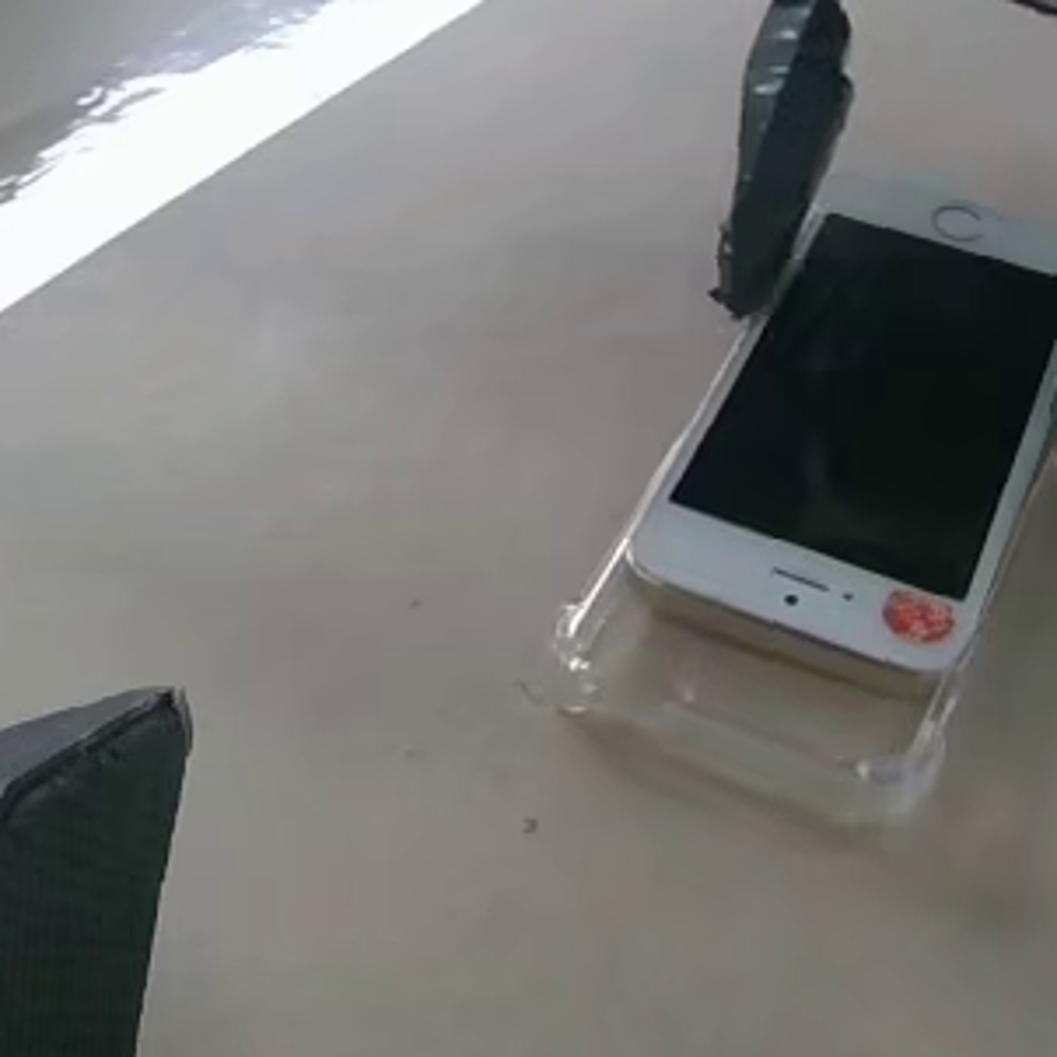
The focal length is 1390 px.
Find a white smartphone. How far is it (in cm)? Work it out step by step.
Pixel: (841, 502)
Edges: (731, 360), (1035, 478)
Size in pixels = √((1035 − 731)² + (478 − 360)²) = 326 px
True size ≈ 5.7 cm
Distance = focal length × true size / size in pixels = 1390 × 5.7 / 326 = 24.3 cm
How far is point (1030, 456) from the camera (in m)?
0.232
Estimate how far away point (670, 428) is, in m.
0.243
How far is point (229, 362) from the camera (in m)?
0.256
